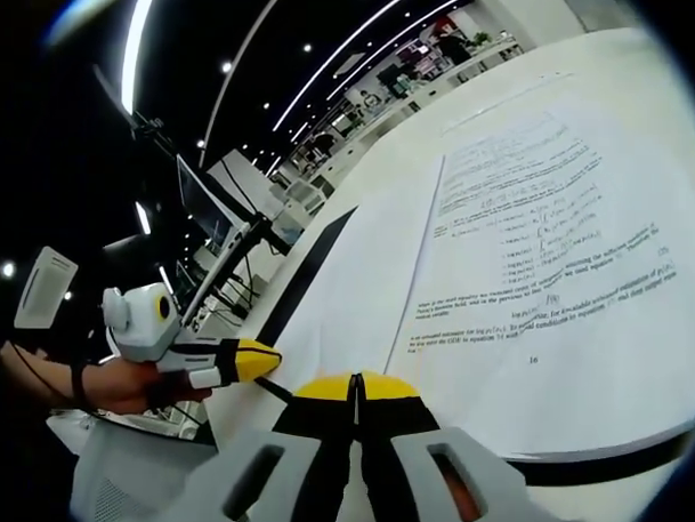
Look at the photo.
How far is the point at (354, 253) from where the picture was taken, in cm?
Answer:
27.4 centimetres
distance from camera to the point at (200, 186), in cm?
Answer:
45.4 centimetres
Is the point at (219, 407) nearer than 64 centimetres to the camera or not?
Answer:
Yep
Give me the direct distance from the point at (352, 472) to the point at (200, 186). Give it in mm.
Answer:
568 millimetres
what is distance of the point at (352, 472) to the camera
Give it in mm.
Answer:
88 millimetres
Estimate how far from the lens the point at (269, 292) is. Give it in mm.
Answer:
493 millimetres
